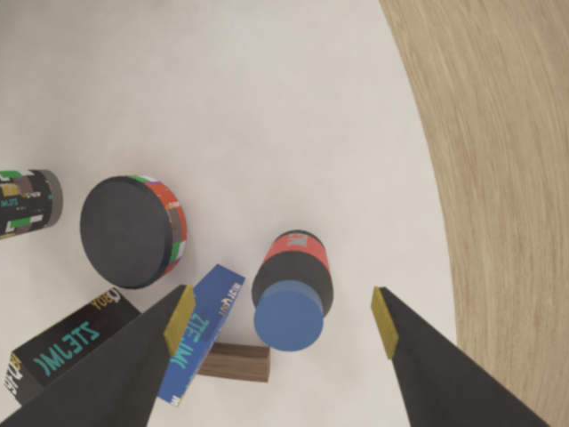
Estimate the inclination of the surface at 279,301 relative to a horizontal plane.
0 deg
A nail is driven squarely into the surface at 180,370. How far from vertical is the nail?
0 deg
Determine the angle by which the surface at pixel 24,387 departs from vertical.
90 deg
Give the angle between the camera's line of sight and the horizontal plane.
81 deg
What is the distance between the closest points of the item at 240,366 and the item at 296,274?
0.058 metres
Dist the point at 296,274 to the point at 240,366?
0.131 metres
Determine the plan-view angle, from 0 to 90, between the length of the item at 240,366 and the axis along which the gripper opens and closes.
1 deg
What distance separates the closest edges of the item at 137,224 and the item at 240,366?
0.058 metres
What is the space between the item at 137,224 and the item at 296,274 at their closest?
0.063 metres
